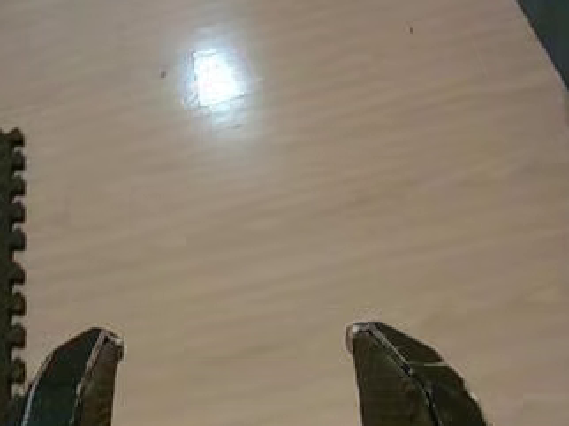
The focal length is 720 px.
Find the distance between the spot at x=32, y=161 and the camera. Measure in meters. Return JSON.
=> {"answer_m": 1.210}
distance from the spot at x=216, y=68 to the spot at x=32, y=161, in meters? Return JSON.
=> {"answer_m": 0.353}
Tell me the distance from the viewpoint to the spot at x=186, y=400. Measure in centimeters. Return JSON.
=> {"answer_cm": 90.7}
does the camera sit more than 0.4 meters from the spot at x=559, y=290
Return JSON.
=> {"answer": true}
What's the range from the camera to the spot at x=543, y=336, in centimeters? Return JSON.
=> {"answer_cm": 91.2}
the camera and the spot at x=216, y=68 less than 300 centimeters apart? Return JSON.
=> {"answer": true}
